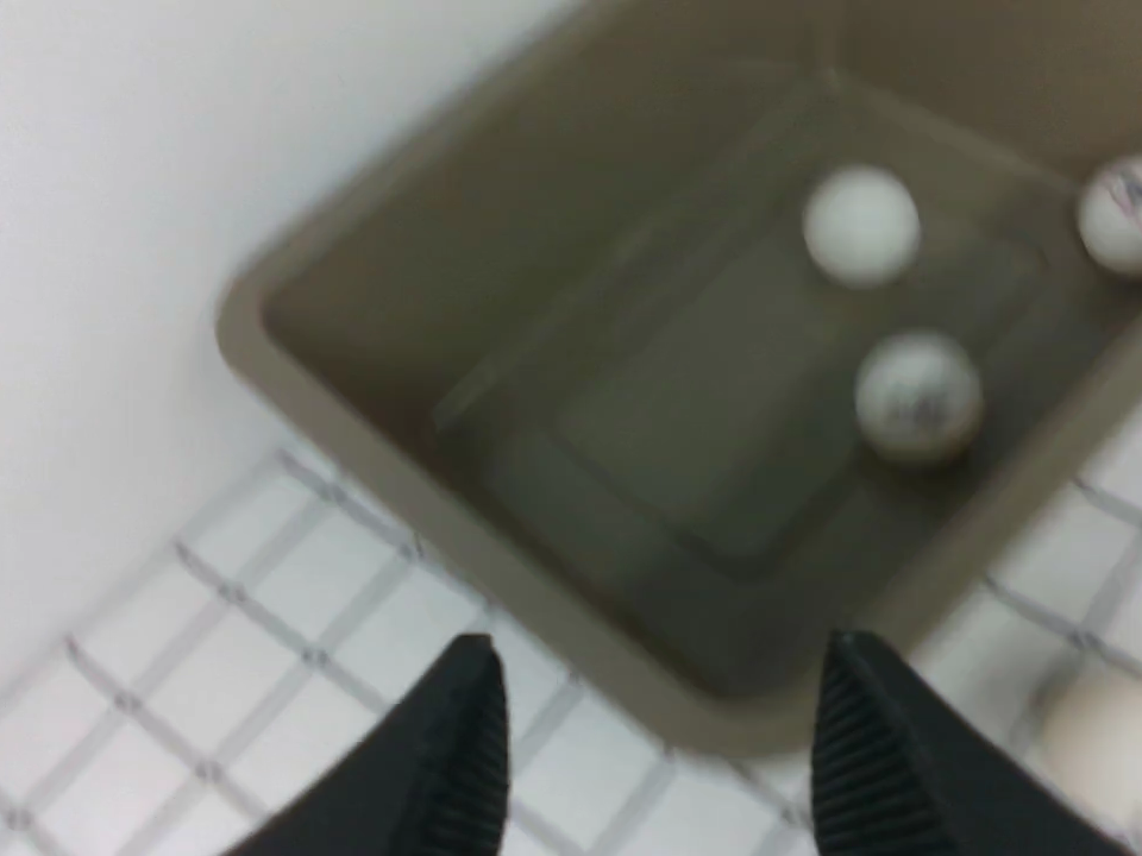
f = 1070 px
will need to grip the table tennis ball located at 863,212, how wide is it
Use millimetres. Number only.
41
